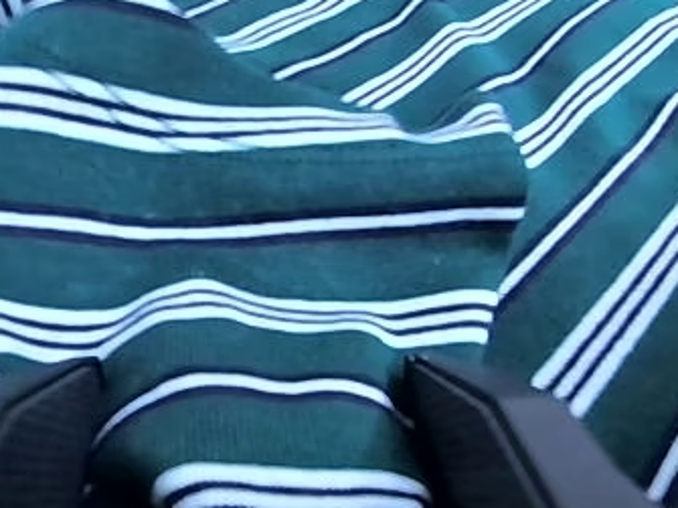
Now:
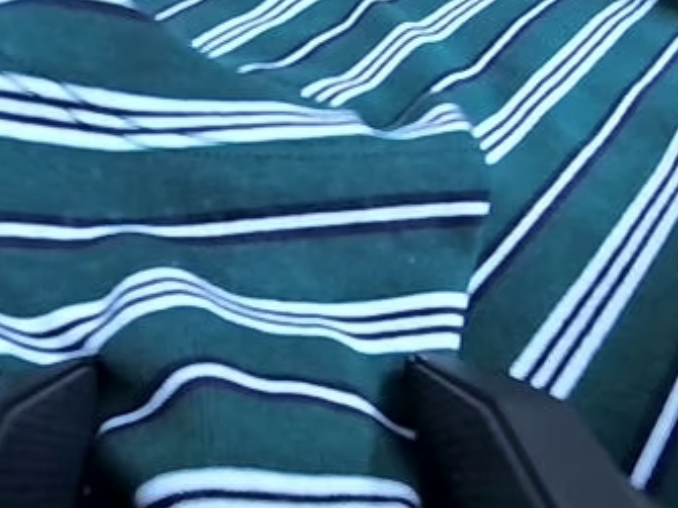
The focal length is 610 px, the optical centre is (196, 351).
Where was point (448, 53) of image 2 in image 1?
[495, 55]
